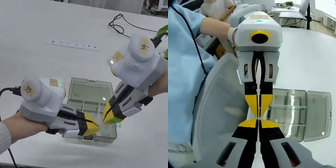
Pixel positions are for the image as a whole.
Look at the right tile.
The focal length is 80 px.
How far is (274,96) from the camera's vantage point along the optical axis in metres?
0.26

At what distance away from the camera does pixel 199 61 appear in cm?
17.8

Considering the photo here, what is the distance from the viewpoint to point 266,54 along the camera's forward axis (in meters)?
0.13

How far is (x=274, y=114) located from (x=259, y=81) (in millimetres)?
144

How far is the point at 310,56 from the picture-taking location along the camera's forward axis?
0.941ft

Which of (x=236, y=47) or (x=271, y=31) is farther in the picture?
(x=236, y=47)

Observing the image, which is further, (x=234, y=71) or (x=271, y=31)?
(x=234, y=71)

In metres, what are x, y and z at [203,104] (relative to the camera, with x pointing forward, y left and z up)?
(0.196, 0.154, -0.062)

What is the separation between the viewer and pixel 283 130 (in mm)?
196

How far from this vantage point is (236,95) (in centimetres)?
30.8

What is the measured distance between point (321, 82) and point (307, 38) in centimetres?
35.7

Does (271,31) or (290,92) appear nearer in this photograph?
(271,31)

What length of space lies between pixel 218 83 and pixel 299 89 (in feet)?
0.97

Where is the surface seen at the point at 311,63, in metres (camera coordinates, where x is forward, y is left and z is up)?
(0.269, -0.285, 0.103)

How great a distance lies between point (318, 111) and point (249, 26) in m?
0.28

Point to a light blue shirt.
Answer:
(169,69)

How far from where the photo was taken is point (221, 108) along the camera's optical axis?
10.21 inches

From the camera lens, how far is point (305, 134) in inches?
5.57
